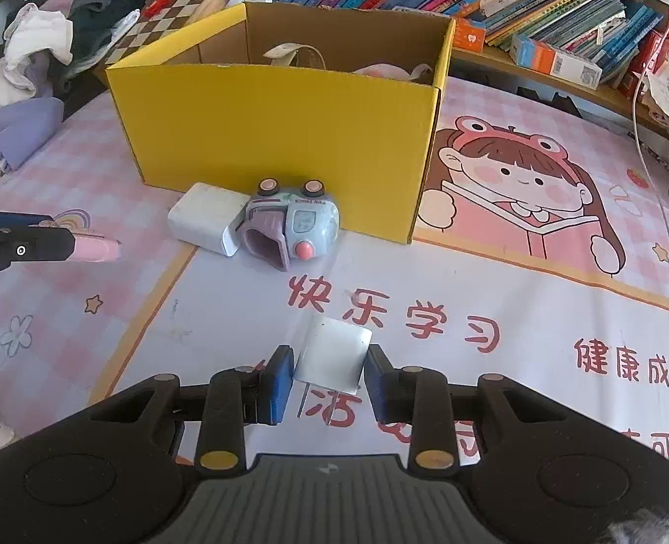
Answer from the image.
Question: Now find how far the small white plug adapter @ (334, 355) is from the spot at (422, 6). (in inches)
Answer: 22.5

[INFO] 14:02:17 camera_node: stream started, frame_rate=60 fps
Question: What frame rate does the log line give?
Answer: The log line gives a frame rate of 60 fps.

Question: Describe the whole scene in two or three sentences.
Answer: A desk is covered with a pink and white mat printed with red Chinese characters and a cartoon girl in a frog-like hat. An open yellow box stands on it, with a small toy vehicle and a white block in front. Books line a shelf at the back right, and clothes are piled at the back left.

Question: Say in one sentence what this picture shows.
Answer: A black gripper with blue fingertips holds a small white block with two thin metal prongs above a desk covered by a cartoon mat.

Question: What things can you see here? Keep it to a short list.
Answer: Gripper, yellow box, toy vehicle, white blocks, books, clothes, cartoon mat

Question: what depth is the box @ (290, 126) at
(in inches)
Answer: 8.1

